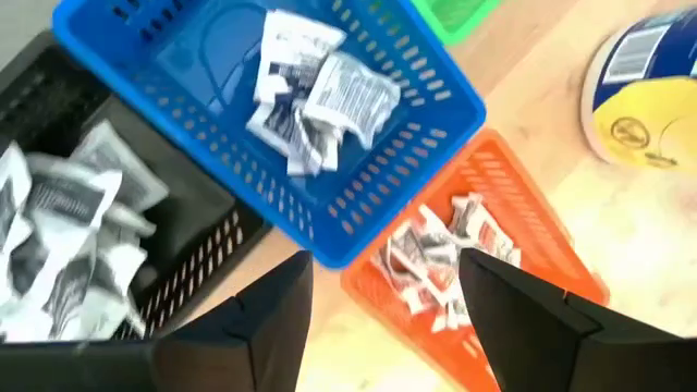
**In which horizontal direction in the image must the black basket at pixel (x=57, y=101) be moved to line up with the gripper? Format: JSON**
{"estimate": "right"}

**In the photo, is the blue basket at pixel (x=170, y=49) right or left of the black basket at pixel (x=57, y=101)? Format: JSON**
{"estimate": "right"}

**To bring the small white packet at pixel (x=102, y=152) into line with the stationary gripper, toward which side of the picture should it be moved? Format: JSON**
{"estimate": "right"}

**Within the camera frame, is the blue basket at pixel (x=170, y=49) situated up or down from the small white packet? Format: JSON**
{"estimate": "up"}

